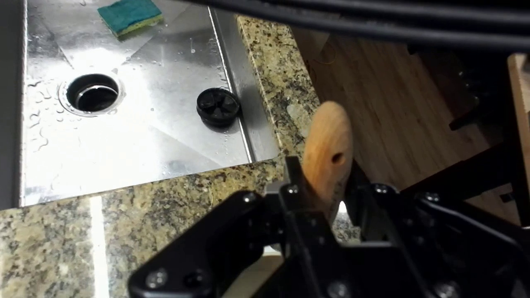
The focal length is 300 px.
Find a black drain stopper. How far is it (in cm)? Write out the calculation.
Location: (218, 104)
Endpoints: (196, 107), (240, 107)
Size in pixels = 240 - 196 = 44 px
Physical size: about 8.6 cm
Depth = focal length * physical size / size in pixels = 300 * 8.6 / 44 = 58.6 cm
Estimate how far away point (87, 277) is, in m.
0.33
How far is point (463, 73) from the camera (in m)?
1.80
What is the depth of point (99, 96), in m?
0.61
